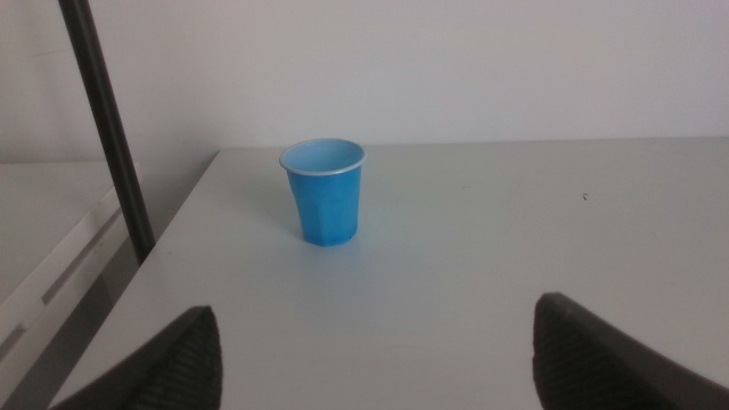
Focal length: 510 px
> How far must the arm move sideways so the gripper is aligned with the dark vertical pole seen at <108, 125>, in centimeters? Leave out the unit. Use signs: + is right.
-20.5
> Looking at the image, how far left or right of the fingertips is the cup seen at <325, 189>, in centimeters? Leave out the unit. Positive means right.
-3.5
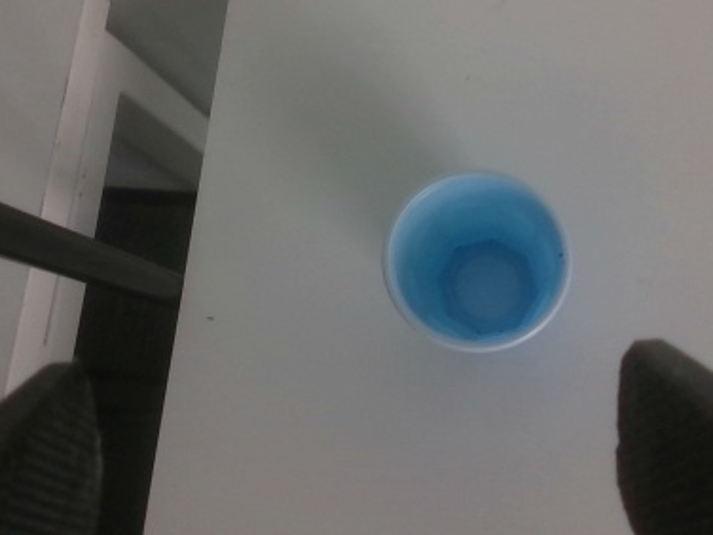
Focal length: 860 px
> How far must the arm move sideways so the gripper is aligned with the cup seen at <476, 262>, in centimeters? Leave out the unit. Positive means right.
6.1
